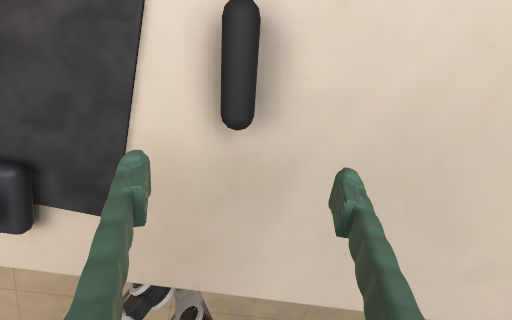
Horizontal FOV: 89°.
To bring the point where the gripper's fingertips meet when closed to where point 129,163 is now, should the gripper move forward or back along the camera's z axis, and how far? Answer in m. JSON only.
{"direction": "back", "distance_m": 0.028}

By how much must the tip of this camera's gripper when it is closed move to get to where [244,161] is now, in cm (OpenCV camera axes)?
(-0.6, -1.2, 12.7)

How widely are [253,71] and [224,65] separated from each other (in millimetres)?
23

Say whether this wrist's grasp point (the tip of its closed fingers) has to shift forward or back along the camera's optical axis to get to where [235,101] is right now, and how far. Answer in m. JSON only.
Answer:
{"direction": "forward", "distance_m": 0.035}

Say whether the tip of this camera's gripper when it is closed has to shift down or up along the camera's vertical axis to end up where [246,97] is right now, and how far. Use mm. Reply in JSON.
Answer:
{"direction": "up", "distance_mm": 65}

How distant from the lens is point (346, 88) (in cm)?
27.8

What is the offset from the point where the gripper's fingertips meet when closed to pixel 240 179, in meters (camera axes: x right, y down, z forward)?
(-0.011, 0.010, 0.136)

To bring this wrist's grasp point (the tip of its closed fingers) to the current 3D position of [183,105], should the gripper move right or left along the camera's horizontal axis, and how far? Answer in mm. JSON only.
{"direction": "left", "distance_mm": 69}

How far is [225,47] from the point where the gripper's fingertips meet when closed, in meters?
0.104

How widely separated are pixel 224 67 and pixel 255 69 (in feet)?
0.081

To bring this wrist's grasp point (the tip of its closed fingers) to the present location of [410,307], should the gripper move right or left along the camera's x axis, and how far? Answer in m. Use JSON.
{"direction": "right", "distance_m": 0.058}

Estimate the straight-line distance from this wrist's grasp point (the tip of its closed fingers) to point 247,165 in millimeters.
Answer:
130

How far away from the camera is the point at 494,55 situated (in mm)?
275

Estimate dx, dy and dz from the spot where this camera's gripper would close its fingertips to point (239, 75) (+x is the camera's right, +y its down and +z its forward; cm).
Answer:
(-0.5, -8.0, 2.6)

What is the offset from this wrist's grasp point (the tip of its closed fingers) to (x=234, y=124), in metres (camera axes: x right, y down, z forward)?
(-0.011, -0.044, 0.044)

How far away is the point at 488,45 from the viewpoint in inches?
10.63

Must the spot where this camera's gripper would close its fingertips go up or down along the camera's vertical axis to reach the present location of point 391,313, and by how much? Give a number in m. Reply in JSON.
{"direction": "down", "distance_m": 0.036}

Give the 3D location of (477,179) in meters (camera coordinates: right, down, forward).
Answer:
(0.288, 0.025, 0.337)

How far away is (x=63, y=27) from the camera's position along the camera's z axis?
23.4cm

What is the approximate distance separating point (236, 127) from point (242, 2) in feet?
0.305
